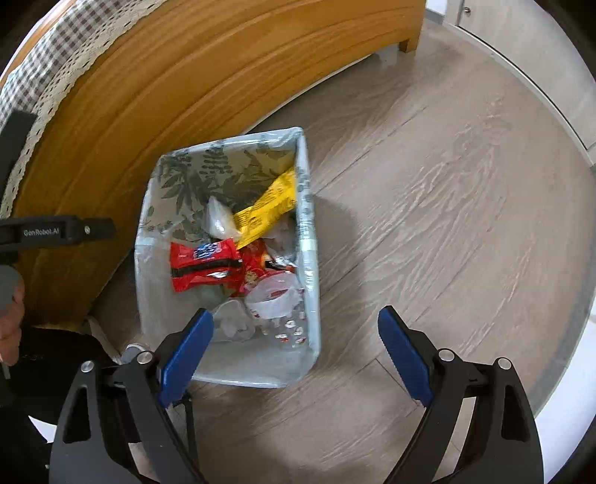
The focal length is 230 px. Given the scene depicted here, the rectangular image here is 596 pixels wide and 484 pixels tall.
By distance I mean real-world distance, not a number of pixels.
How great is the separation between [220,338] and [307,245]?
0.659ft

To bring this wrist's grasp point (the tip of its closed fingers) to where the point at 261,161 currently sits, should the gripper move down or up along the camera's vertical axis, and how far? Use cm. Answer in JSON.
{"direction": "up", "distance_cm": 14.1}

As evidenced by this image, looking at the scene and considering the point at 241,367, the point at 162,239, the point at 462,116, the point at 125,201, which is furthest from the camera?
the point at 462,116

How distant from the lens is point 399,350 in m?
0.084

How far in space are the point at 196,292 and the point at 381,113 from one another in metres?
0.500

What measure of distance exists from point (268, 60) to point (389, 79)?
344 mm

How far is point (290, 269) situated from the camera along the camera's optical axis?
34.0cm

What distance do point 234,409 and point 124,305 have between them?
350mm

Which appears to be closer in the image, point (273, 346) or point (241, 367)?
point (241, 367)

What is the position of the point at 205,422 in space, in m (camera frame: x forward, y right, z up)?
(0.355, -0.193, -0.375)

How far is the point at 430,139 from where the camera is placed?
0.388 metres

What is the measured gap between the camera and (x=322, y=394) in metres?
0.338

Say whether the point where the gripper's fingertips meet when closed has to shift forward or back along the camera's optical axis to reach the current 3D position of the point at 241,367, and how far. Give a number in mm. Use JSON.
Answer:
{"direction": "forward", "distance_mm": 84}

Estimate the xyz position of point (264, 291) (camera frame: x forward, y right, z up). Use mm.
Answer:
(302, -42, -59)

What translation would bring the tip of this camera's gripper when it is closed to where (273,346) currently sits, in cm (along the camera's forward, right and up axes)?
(14.5, -2.9, -9.1)

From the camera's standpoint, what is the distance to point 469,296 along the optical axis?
0.322 metres

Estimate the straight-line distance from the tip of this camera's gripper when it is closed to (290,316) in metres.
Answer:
0.151

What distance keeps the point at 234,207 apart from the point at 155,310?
216 millimetres

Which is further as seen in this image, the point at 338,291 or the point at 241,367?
the point at 338,291

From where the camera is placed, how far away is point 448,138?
0.381m

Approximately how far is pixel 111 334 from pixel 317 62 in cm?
79.4

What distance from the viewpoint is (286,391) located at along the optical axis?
349 mm

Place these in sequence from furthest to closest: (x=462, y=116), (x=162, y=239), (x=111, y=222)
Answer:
(x=462, y=116) → (x=162, y=239) → (x=111, y=222)

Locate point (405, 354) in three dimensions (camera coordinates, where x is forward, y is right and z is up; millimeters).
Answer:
(78, 44, -44)

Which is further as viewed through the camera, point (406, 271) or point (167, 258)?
point (406, 271)

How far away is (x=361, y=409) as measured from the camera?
320 mm

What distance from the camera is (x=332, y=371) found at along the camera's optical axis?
0.344 meters
